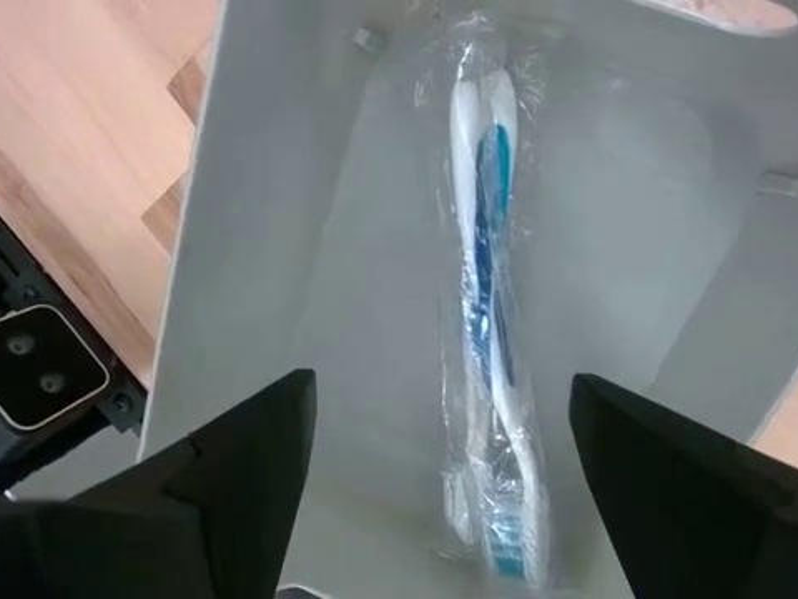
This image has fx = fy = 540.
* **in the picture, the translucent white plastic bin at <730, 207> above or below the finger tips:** above
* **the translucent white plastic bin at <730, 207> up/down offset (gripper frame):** 0.026m up
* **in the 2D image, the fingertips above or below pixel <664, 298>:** below
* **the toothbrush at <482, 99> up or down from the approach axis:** up
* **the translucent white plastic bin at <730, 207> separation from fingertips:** 0.114m
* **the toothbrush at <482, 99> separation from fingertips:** 0.097m
